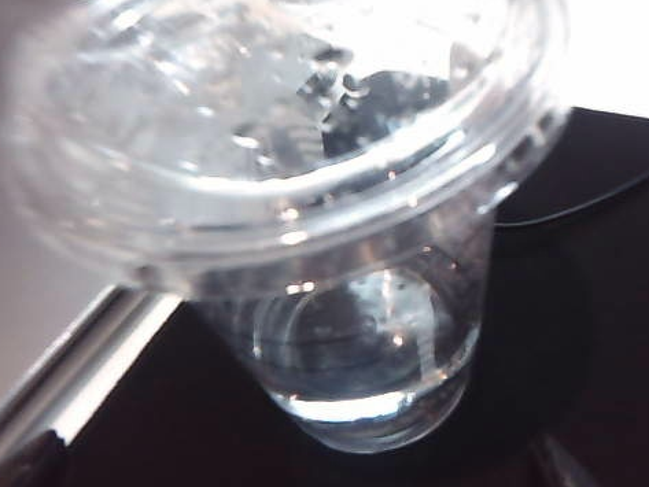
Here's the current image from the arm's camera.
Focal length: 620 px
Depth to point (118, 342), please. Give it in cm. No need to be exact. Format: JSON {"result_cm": 20}
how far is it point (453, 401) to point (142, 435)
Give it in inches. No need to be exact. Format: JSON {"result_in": 3}
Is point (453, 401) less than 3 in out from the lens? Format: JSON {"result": false}
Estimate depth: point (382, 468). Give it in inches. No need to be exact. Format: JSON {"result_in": 6}
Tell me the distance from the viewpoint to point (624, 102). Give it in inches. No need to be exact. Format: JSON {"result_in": 9}
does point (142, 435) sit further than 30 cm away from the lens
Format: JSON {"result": false}
